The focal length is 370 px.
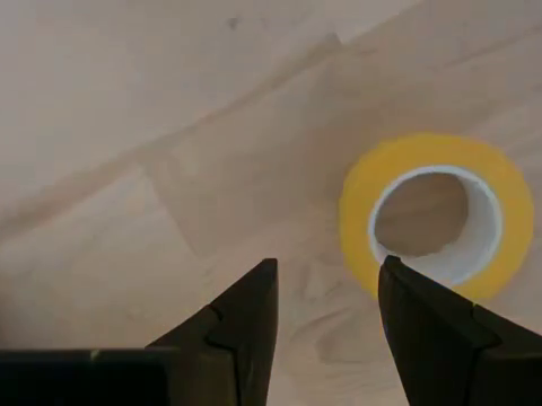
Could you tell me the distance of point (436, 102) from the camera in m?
0.134

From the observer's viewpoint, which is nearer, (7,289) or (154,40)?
(154,40)

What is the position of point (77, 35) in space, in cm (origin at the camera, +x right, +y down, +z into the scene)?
(-7.7, -6.6, 14.9)

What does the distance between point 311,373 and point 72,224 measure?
0.131m

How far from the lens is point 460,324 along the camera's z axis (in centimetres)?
6.4

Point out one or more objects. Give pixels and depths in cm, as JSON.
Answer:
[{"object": "yellow tape", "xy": [437, 214], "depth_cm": 14.4}]

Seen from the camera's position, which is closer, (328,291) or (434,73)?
(434,73)

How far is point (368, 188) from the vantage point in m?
0.122

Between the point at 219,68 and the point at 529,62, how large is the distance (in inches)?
4.50

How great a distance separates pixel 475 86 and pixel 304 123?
6.5 cm

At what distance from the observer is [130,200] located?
0.537ft

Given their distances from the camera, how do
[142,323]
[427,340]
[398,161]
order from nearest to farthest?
[427,340] < [398,161] < [142,323]

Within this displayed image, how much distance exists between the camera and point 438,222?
145 mm

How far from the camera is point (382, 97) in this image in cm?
13.7

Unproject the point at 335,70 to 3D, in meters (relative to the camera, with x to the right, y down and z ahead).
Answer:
(0.025, -0.050, 0.137)

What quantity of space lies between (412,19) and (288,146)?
0.064 m

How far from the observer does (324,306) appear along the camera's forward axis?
0.162m

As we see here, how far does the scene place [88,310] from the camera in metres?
0.182
